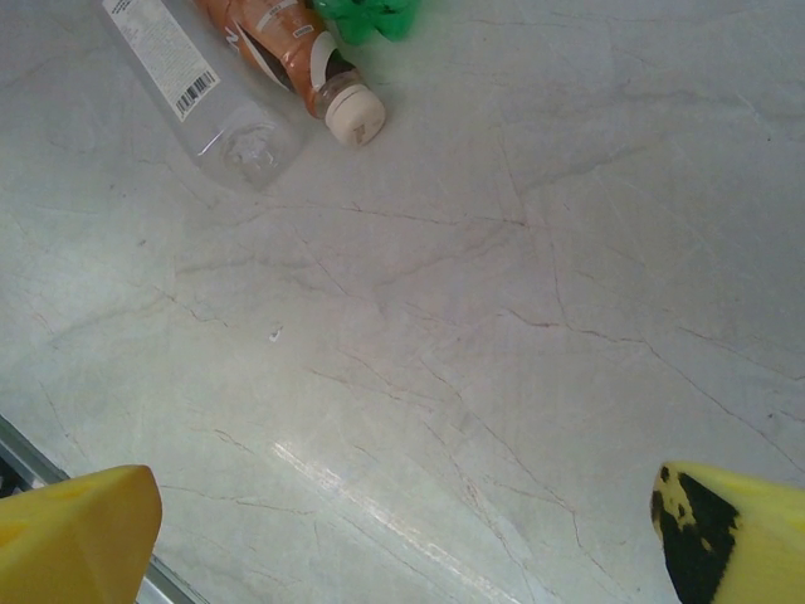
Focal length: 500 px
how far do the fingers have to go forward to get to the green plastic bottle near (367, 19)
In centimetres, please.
24.8 cm
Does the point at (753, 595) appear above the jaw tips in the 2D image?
no
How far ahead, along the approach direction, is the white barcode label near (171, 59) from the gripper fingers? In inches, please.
9.9 in
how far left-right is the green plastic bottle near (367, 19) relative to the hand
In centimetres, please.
left: 1.9 cm
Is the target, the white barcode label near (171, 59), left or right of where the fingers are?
left
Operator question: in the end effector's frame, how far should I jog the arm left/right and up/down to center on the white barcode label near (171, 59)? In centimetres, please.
left: 13.5 cm and up: 7.4 cm
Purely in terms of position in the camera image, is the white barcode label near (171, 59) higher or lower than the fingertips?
higher
